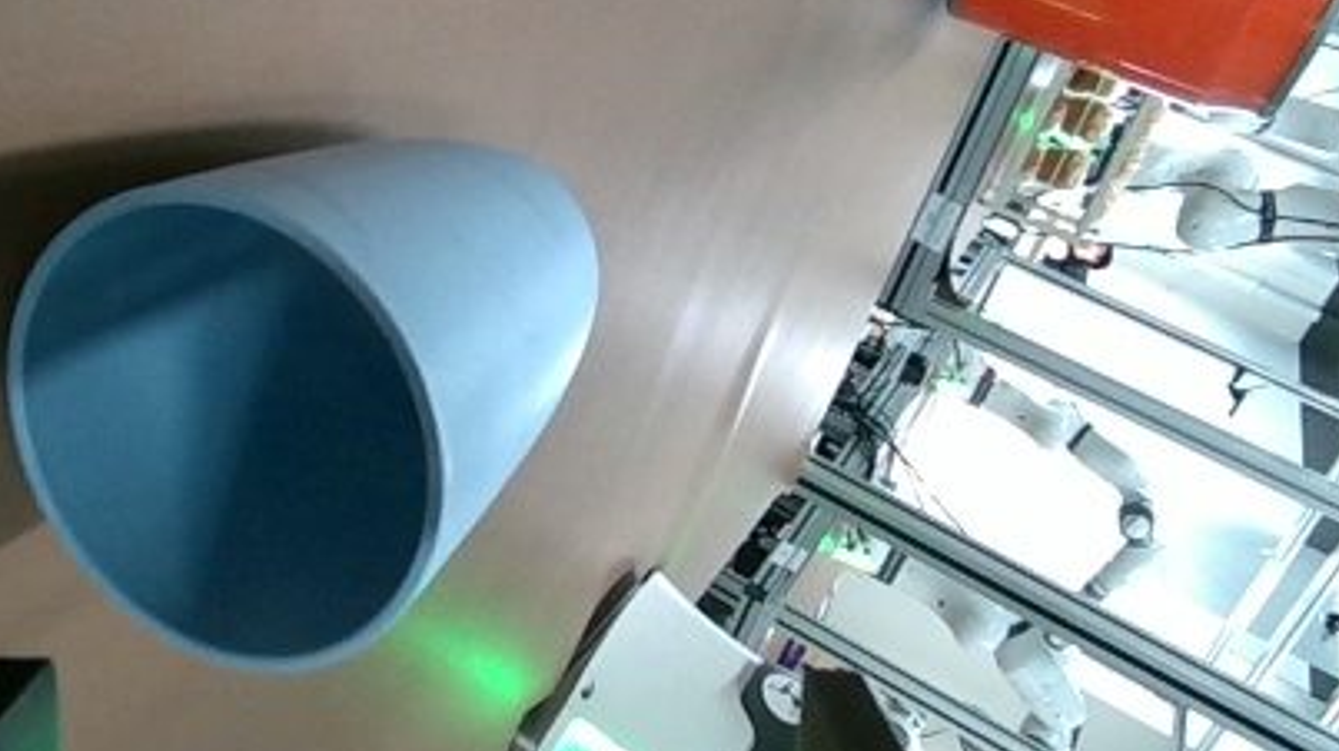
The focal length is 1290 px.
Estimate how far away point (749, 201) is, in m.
0.627
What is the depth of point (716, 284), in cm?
64.5
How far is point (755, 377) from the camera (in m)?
0.897
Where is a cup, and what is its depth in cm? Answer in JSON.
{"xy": [400, 323], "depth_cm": 18.5}
